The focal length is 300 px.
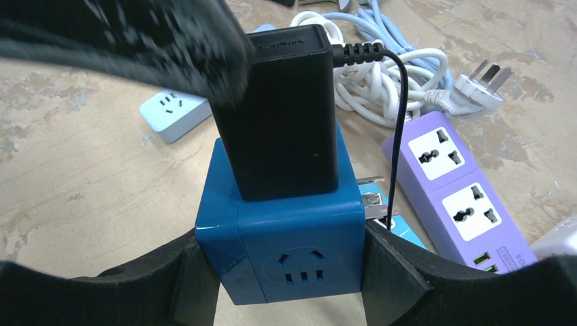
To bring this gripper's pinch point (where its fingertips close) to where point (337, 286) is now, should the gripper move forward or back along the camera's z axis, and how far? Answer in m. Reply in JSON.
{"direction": "back", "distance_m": 0.031}

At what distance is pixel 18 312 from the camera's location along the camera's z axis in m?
0.039

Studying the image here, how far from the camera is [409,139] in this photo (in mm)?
228

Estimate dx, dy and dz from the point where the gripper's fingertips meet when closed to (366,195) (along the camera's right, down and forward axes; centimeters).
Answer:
(6.1, -0.3, 9.2)

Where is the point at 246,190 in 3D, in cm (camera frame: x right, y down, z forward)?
(-1.6, 0.8, 9.8)

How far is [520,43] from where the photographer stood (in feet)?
1.111

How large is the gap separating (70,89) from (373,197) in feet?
1.211

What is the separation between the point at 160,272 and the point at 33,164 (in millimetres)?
337

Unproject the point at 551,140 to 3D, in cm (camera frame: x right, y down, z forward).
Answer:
(25.1, -2.6, 28.5)

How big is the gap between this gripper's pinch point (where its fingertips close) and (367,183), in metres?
0.117

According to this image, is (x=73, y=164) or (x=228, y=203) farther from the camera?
(x=73, y=164)

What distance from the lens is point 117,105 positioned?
0.334 meters

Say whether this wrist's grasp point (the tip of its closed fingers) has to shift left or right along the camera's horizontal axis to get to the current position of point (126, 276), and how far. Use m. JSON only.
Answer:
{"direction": "left", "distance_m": 0.037}

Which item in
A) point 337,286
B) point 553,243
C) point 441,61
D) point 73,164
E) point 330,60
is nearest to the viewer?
point 330,60

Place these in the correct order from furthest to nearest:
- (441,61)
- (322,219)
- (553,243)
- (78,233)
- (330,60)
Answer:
1. (78,233)
2. (441,61)
3. (553,243)
4. (322,219)
5. (330,60)

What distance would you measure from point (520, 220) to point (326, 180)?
249 mm

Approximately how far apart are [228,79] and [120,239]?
27.0 centimetres

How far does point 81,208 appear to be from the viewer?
284 millimetres

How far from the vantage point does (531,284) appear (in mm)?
41

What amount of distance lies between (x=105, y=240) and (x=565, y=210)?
412 millimetres

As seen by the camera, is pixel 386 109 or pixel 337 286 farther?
pixel 386 109

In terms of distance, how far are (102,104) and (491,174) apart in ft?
1.370

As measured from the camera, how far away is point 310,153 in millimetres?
89

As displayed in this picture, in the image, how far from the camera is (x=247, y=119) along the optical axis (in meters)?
0.081

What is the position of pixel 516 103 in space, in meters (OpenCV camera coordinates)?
(0.232, -0.066, 0.304)

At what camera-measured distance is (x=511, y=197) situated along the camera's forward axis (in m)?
0.264

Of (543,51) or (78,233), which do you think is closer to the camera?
(78,233)
